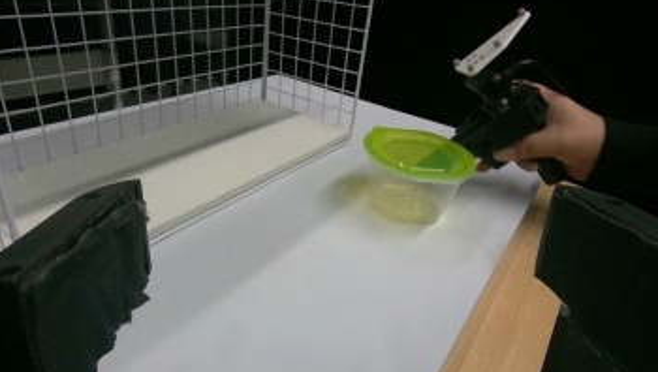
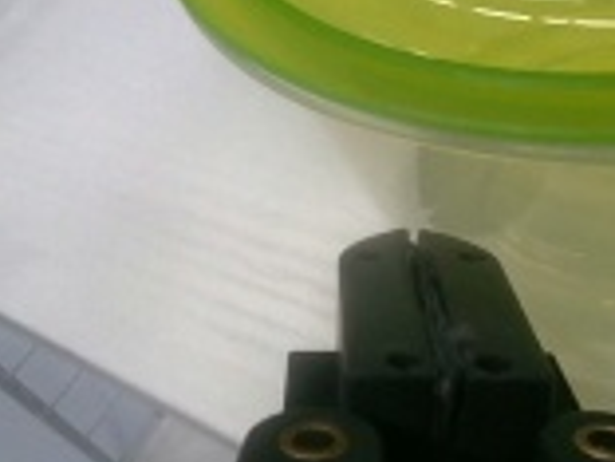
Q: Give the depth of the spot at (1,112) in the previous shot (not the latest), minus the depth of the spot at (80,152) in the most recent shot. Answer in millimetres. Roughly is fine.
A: 281
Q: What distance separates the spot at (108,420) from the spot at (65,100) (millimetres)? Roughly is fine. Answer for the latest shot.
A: 209
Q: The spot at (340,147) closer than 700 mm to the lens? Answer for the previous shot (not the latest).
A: Yes
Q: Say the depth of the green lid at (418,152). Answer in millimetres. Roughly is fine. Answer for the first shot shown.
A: 435
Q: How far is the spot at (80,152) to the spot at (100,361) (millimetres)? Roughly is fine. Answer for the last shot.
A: 54
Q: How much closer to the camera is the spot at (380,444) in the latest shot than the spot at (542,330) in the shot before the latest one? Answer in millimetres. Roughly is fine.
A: 251
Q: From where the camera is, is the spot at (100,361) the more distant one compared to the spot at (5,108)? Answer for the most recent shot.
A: No
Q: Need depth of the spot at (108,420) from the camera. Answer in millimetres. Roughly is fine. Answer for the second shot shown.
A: 367
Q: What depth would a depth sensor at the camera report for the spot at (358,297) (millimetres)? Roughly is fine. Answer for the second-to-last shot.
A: 297
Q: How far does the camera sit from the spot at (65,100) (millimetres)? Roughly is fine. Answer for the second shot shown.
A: 193
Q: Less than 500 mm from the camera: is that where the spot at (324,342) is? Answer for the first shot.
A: Yes
